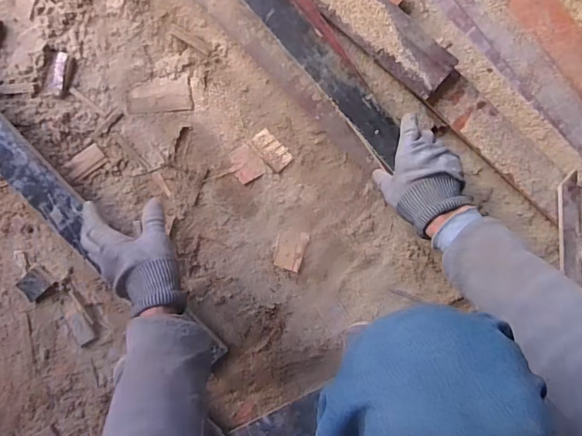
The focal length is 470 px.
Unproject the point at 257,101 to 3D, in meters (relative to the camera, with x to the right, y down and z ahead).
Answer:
(-0.050, -0.174, 0.695)

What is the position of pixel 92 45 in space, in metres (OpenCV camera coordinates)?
(-0.292, -0.254, 0.686)

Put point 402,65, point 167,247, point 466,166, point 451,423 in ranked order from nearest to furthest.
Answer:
point 451,423 < point 167,247 < point 402,65 < point 466,166

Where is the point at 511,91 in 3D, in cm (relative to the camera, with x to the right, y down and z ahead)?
(32.0, -18.3, 67.4)

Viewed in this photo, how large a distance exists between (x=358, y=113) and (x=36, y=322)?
58.2 cm

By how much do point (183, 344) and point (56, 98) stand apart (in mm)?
442

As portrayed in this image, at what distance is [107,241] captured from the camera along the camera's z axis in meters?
0.540

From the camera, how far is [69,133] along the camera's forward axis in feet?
2.275

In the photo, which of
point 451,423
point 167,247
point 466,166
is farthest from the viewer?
point 466,166

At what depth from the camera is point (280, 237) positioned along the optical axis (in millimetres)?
718

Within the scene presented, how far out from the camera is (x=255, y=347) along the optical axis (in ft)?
2.398

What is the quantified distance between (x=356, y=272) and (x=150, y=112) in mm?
396

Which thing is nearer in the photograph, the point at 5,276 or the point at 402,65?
the point at 402,65

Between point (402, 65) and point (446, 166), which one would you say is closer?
point (446, 166)

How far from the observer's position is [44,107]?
2.267ft

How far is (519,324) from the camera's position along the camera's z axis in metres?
0.447

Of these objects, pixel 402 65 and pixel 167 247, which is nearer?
pixel 167 247

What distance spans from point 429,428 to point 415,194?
36.0 centimetres

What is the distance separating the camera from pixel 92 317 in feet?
2.401

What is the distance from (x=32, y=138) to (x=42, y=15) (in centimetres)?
17.9

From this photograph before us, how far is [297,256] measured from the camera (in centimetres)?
71.9

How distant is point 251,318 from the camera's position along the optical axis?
72.8 centimetres

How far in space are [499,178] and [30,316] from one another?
2.470 ft
